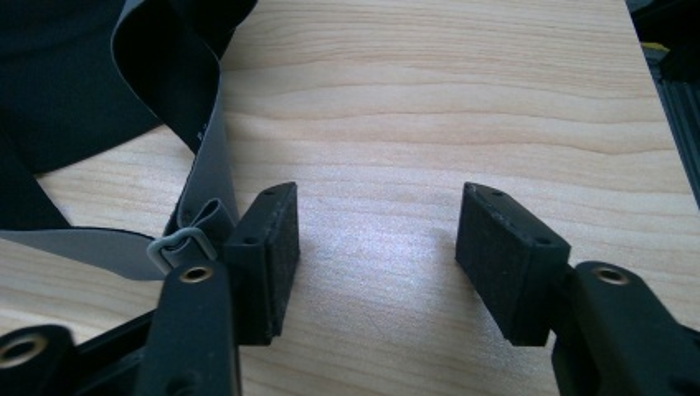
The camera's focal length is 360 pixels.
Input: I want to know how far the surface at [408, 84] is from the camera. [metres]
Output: It's 0.148 metres away.
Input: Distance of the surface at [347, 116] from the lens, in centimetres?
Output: The surface at [347, 116] sits about 14.0 centimetres away.
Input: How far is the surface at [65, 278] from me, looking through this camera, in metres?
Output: It's about 0.110 metres away.
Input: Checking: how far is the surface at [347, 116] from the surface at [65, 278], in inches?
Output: 4.2 inches or so.
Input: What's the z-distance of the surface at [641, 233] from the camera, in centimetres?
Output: Depth: 11.8 centimetres.
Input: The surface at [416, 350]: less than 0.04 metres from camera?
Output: No
